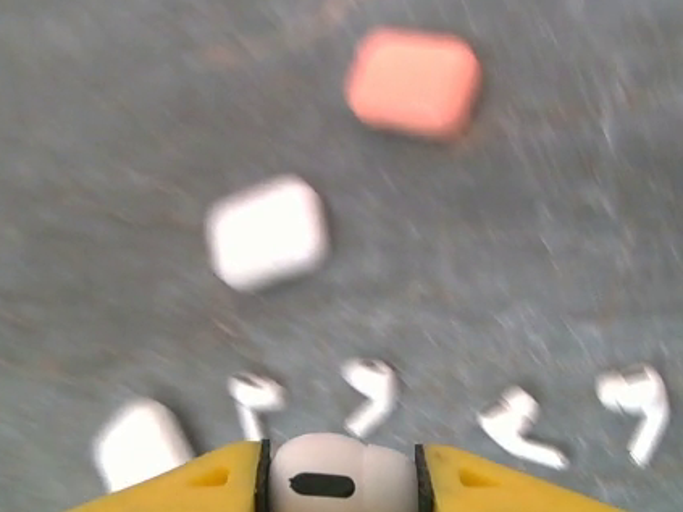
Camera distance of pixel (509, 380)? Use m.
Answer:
0.253
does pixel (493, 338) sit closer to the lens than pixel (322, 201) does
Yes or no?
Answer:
Yes
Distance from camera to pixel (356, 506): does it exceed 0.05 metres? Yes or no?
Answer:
Yes
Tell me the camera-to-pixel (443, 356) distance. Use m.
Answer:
0.268
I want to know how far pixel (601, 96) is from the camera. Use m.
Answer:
0.264
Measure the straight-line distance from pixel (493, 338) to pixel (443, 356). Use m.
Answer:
0.022
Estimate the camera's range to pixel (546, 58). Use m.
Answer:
0.278
